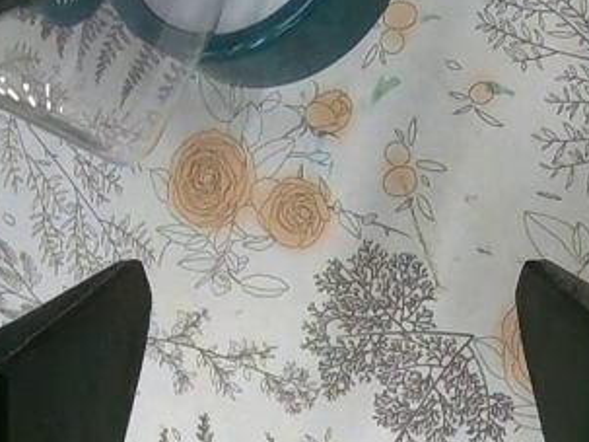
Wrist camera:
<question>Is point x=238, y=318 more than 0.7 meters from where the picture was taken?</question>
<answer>No</answer>
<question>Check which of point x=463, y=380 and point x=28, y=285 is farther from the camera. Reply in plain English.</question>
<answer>Point x=28, y=285 is the farther one.</answer>
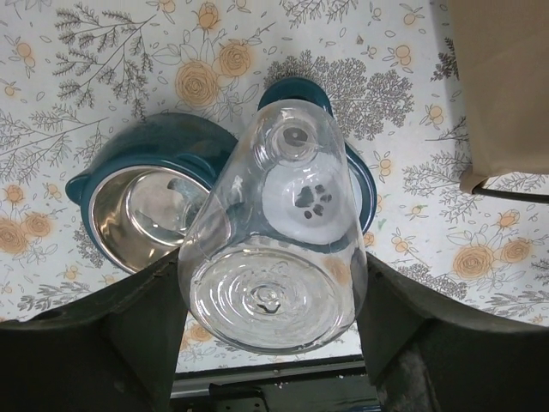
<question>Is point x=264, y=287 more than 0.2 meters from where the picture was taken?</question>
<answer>No</answer>
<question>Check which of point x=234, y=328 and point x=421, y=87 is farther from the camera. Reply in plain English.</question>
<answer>Point x=421, y=87 is the farther one.</answer>
